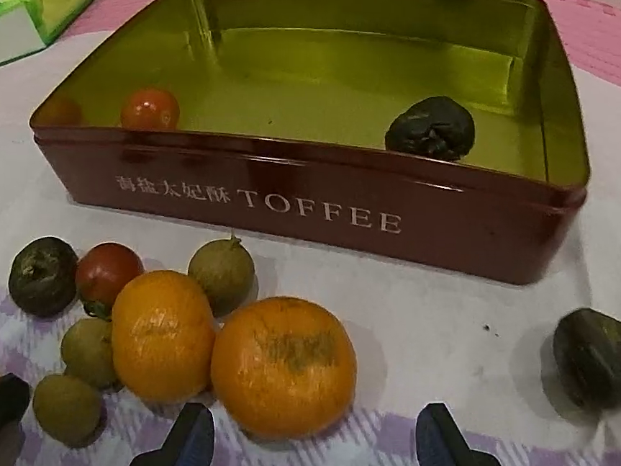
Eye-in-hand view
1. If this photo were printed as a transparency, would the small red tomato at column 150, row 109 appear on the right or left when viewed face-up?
left
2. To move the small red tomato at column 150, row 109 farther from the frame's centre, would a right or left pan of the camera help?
right
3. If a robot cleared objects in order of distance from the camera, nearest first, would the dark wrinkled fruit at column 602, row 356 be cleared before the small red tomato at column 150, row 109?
yes
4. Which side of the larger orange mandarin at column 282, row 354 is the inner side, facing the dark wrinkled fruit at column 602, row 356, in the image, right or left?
right
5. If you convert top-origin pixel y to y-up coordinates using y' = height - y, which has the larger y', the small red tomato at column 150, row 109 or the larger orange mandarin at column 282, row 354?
the small red tomato
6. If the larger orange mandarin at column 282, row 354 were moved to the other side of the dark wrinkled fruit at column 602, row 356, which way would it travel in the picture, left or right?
right
